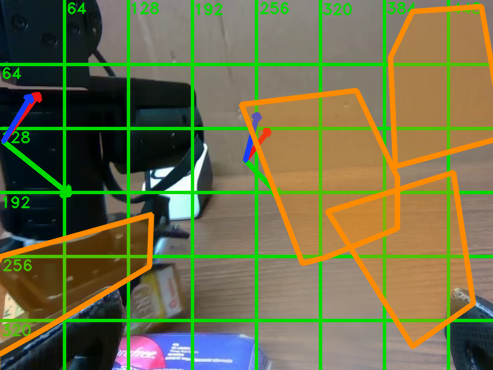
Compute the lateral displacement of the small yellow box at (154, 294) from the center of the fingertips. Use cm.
left: 11.5 centimeters
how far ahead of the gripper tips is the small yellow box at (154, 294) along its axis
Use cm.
roughly 15.6 centimeters
